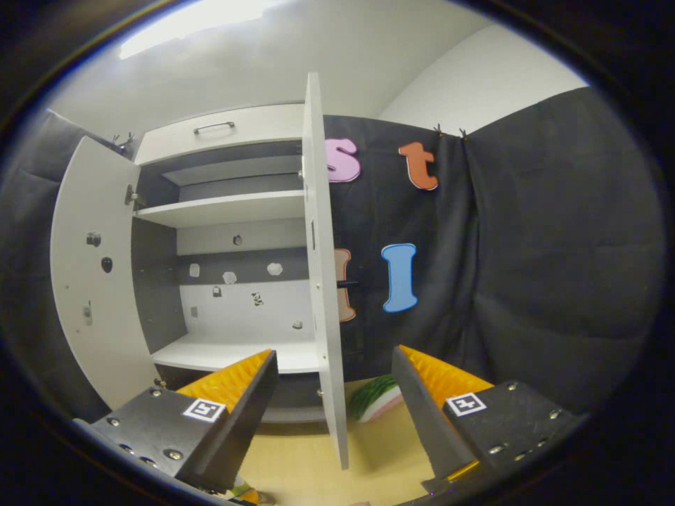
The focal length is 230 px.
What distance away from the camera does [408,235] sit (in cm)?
88.9

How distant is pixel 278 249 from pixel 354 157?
0.524m

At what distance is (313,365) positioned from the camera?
46.7 centimetres

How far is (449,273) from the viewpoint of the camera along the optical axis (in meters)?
0.901

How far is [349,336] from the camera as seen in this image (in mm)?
858

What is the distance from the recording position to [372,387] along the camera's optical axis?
692 mm

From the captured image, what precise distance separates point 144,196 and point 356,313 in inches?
34.40

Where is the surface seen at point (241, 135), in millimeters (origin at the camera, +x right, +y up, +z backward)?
(-230, 325, -444)

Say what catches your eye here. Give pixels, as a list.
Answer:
- plain white ceiling (316,49)

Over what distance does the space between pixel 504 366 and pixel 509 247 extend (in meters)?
0.618

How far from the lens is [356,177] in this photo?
85.5 cm

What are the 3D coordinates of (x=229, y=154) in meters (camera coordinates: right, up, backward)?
(-0.284, 0.298, -0.498)

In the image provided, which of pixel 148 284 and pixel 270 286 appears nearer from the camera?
pixel 148 284

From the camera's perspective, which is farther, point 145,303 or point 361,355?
point 361,355

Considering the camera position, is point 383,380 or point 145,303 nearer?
point 145,303

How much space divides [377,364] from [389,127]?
124.2 cm

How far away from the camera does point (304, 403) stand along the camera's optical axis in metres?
0.486

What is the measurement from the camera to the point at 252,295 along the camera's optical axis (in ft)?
2.404
